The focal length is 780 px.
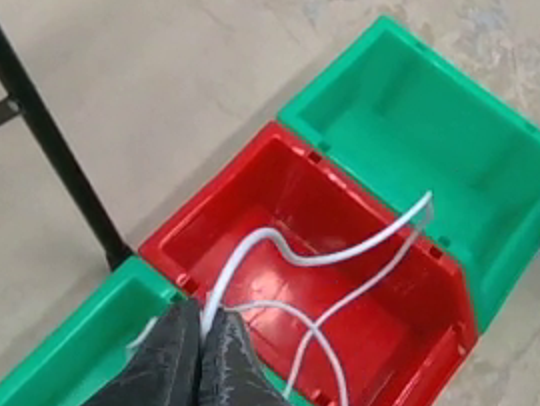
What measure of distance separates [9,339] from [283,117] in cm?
20.8

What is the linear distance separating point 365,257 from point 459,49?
0.24m

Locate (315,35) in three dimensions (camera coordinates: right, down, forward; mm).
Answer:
(35, -131, 608)

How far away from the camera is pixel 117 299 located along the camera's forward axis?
1.321ft

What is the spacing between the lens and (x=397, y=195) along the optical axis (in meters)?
0.55

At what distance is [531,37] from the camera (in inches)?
25.86

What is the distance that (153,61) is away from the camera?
22.23 inches

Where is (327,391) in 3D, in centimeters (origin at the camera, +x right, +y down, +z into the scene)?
(3.4, 11.3, 47.4)

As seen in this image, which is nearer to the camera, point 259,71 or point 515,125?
point 515,125

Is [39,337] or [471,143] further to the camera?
[471,143]

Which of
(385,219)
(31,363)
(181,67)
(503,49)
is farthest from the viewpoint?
(503,49)

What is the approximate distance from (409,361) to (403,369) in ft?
0.04

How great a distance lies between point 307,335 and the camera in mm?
481

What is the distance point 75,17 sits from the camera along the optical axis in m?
0.57

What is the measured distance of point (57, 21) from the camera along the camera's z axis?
1.847ft

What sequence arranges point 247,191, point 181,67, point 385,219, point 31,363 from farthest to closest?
point 181,67, point 247,191, point 385,219, point 31,363

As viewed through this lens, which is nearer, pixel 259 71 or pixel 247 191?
pixel 247 191

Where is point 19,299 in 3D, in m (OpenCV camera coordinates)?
(-0.151, 0.058, 0.464)

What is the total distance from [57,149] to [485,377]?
0.31 meters

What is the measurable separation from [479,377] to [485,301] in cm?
5.8

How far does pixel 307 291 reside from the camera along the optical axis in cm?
50.4

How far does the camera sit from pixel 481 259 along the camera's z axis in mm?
522

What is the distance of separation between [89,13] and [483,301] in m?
0.34
